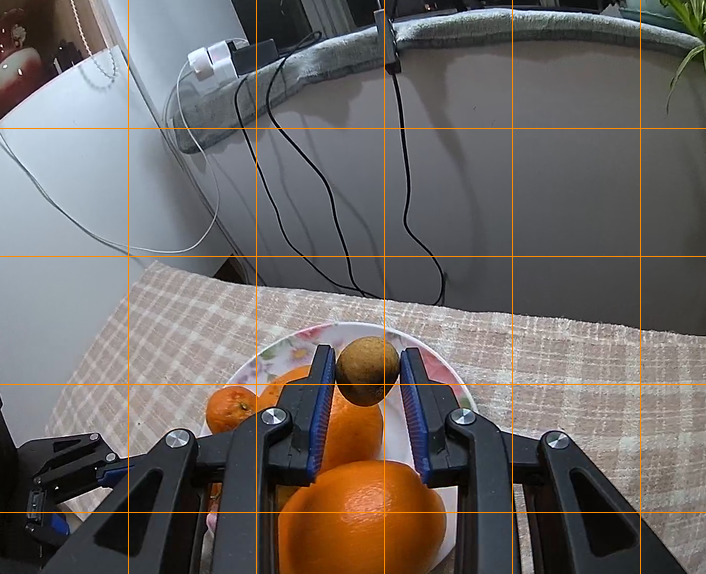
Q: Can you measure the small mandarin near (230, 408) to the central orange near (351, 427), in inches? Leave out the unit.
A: 3.0
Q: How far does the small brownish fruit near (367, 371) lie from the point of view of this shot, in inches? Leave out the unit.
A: 4.4
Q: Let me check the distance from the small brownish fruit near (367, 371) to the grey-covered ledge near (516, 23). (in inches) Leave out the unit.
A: 11.3
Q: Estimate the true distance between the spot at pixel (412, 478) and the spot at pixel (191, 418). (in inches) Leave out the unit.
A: 8.5
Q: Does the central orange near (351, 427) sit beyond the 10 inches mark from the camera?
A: Nope
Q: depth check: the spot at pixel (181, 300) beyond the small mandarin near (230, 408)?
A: Yep
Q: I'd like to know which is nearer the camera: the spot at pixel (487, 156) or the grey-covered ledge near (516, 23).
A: grey-covered ledge near (516, 23)
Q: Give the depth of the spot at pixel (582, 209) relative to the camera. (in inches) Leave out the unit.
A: 10.9
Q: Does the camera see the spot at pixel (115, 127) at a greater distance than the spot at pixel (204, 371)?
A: Yep
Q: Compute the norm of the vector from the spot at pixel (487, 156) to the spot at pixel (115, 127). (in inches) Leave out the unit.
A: 22.3
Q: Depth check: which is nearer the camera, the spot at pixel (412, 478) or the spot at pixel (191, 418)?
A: spot at pixel (412, 478)
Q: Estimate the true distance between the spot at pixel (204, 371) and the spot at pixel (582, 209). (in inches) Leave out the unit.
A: 16.8
